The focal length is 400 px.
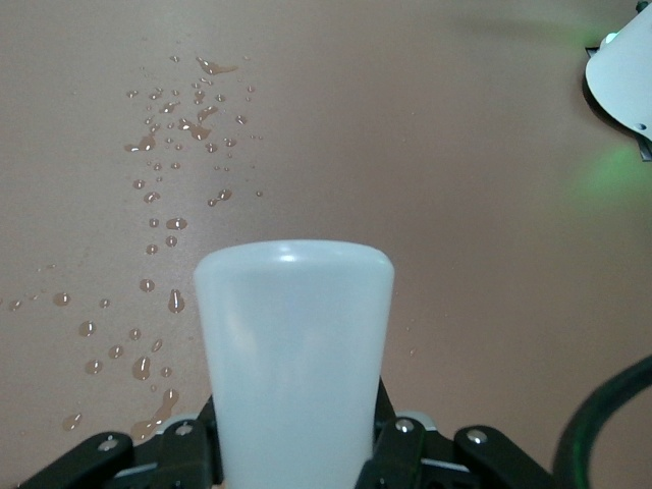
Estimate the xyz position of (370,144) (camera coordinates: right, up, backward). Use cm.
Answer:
(4.3, 10.5, -40.6)

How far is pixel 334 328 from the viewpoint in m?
0.12

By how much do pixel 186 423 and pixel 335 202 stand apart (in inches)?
10.85

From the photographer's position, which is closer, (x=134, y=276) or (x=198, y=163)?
(x=134, y=276)

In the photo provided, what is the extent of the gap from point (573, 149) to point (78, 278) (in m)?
0.52

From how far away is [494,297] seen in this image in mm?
359

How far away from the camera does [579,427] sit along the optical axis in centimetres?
32.3

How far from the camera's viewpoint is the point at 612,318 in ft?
1.22

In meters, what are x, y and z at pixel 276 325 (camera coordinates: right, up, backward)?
(-0.015, -0.023, -0.114)

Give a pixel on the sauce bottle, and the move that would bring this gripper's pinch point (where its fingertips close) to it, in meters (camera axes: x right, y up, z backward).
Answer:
[293, 345], offset (0.001, 0.031, 0.050)

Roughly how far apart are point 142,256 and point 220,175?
0.10 metres

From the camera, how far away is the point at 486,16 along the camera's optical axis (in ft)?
1.73

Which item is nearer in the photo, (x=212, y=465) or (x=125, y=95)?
(x=212, y=465)

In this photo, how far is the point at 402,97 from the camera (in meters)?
0.44

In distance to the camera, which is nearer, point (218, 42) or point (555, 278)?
point (555, 278)

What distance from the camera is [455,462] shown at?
10.5 cm

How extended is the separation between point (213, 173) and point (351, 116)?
15.8cm

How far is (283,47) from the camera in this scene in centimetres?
44.0
